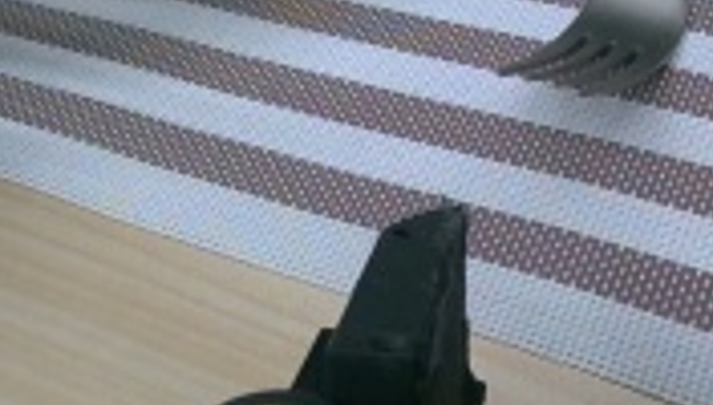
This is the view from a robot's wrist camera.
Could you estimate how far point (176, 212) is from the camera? 196 mm, roughly.
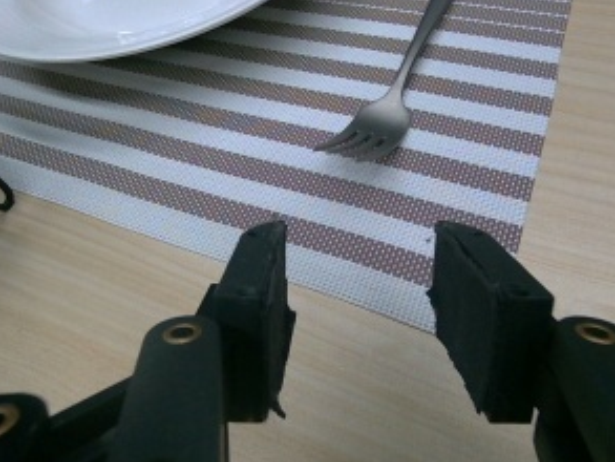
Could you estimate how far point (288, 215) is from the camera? 177 mm, roughly.
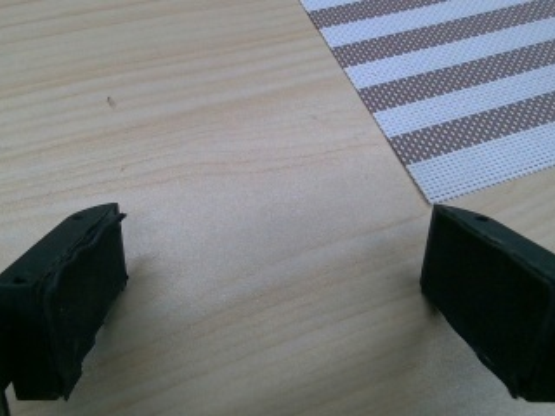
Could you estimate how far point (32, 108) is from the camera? 121 mm, roughly.
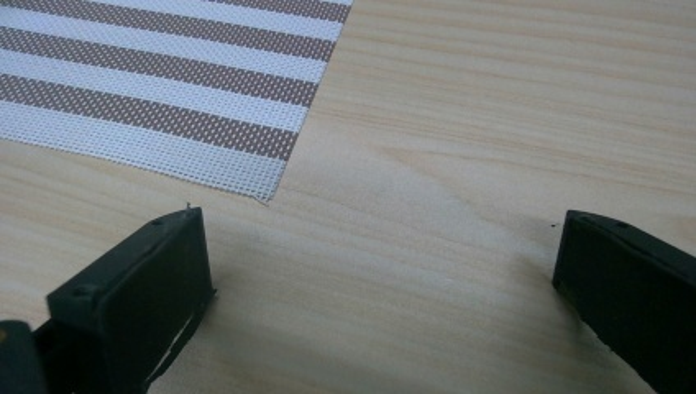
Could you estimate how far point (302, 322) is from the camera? 94 mm, roughly.
